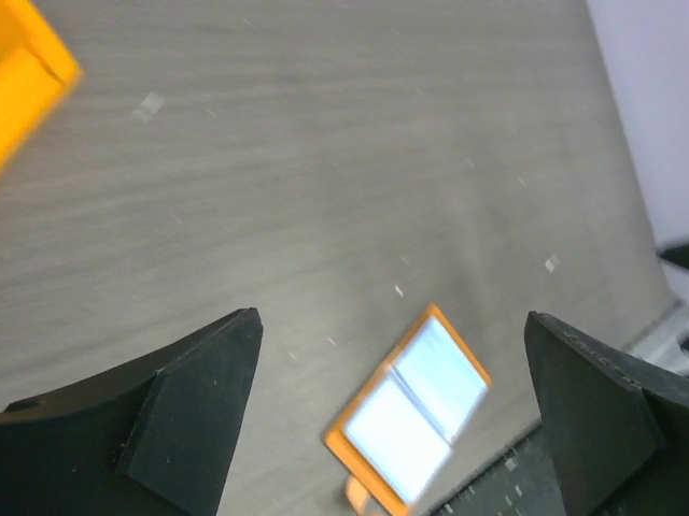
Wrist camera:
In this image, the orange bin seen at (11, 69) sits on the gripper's left.
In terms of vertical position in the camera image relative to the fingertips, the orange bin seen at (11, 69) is further up.
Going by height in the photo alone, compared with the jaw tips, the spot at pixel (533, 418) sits lower.
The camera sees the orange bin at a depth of 23.9 cm.
